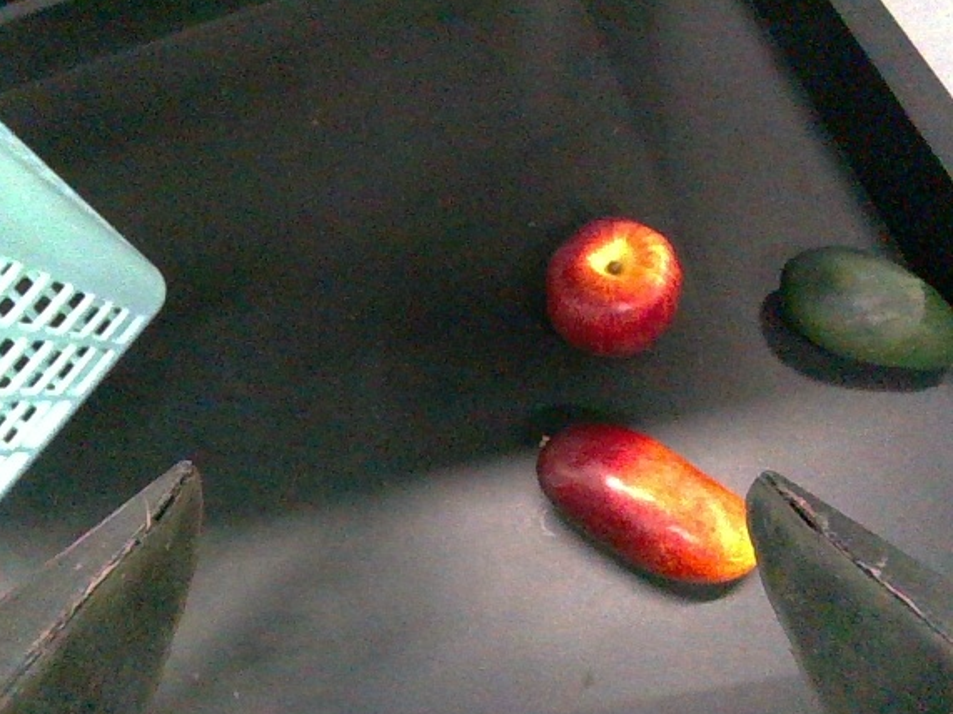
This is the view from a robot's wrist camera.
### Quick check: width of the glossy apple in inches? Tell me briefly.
Probably around 3.0 inches.

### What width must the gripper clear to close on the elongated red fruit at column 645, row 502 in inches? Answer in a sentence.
I'd estimate 2.4 inches.

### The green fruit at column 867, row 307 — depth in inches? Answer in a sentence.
I'd say 14.1 inches.

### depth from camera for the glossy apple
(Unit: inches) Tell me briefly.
Somewhere near 15.0 inches.

